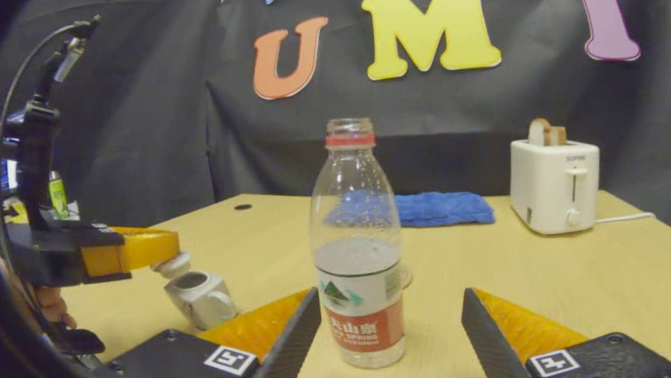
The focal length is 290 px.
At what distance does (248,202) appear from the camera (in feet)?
2.771

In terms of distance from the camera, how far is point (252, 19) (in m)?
0.854

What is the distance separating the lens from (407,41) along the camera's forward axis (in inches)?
24.85

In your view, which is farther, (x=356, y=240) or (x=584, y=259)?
(x=584, y=259)

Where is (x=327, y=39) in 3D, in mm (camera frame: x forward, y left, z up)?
(759, 42, 495)

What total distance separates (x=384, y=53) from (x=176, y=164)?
0.801 m

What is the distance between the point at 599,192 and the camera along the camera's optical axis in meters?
0.470

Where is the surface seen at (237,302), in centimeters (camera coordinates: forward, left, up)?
(31.2, 12.3, -15.0)

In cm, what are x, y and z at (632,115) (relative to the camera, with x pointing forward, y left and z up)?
(36.5, -63.0, 18.9)

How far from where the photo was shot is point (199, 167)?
0.950 metres

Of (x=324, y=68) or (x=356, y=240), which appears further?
(x=324, y=68)

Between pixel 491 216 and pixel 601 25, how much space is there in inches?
22.57

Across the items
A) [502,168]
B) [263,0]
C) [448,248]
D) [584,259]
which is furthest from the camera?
[263,0]

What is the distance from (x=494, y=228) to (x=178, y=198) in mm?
990

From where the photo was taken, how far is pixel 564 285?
233 mm

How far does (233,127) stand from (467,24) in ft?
2.557

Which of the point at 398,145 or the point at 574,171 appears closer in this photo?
the point at 574,171

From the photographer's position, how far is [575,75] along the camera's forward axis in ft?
1.399

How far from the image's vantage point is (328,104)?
0.784 metres

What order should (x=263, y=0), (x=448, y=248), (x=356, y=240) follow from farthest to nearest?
(x=263, y=0), (x=448, y=248), (x=356, y=240)

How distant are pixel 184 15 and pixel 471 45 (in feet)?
3.597

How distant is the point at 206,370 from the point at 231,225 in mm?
605

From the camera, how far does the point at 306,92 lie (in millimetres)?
814
